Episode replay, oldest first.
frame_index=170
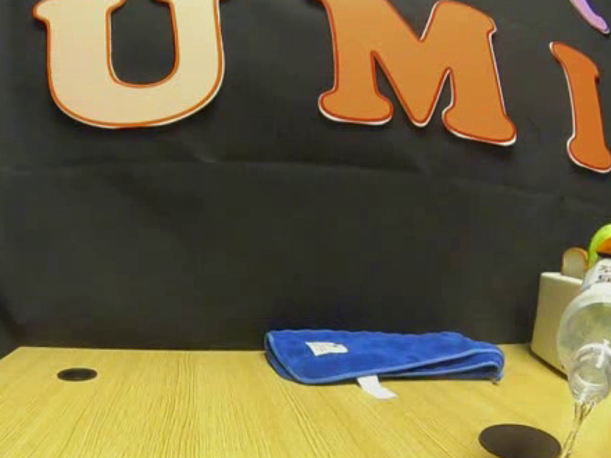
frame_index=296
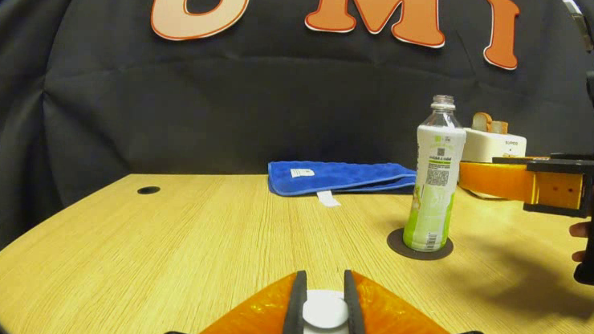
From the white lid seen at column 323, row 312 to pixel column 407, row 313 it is 4cm.
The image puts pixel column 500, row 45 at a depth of 46cm.
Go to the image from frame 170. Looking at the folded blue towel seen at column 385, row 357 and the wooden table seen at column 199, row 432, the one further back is the folded blue towel.
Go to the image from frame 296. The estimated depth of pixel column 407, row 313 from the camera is 9cm.
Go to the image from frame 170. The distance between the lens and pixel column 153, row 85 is 63cm.
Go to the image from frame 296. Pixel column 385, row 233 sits 36cm from the camera.
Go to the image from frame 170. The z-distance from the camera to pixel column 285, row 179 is 69cm.
